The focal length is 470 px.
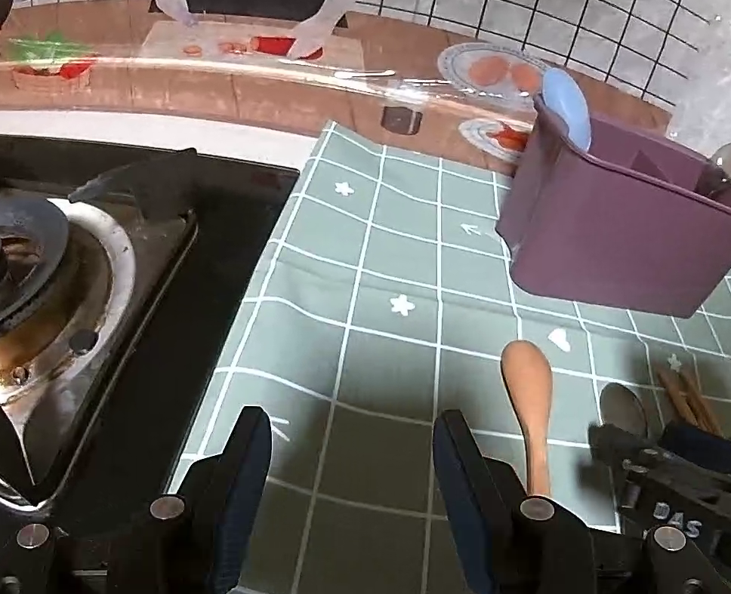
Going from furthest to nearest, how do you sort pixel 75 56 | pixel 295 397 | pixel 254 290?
pixel 75 56 → pixel 254 290 → pixel 295 397

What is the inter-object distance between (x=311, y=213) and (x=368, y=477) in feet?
0.577

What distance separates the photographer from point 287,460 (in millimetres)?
184

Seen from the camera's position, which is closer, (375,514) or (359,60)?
(375,514)

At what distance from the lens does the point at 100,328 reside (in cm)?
20.5

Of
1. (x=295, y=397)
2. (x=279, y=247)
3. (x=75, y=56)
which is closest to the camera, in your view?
(x=295, y=397)

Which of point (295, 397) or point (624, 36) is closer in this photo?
point (295, 397)

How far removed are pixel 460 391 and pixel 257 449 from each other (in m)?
0.152

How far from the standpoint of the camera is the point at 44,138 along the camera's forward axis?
0.340 metres

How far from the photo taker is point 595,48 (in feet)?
1.049

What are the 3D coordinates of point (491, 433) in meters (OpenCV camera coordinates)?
(0.062, 0.067, 0.217)

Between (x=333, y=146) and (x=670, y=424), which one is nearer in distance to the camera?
(x=670, y=424)

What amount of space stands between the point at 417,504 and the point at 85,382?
0.157 m

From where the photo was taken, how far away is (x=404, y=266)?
0.294 meters

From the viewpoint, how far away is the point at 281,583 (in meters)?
0.148

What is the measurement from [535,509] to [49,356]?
0.716ft

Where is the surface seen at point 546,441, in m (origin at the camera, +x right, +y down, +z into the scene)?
(0.093, 0.074, 0.218)

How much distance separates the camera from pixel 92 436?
170 millimetres

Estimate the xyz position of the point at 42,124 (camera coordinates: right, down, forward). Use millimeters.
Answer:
(-328, -177, 366)

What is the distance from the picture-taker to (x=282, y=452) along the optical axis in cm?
18.6

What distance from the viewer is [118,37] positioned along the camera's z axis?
351mm

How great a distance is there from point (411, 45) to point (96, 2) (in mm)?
307

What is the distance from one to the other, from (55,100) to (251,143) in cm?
24.5
